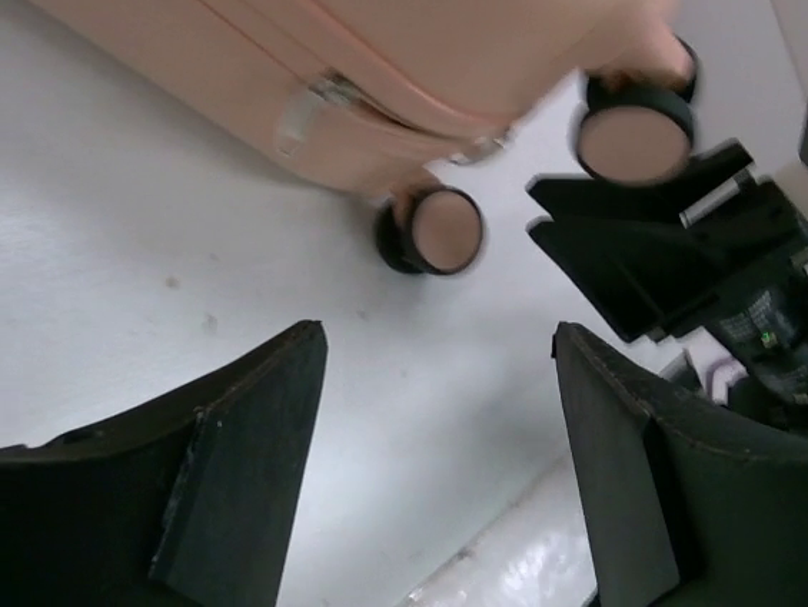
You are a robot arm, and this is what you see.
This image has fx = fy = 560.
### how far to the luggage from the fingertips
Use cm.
Estimated at 12.1 cm.

